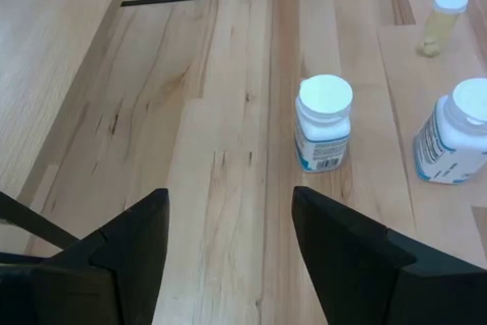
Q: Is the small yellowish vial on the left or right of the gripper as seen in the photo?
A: Right
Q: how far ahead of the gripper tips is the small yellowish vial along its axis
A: 9.2 in
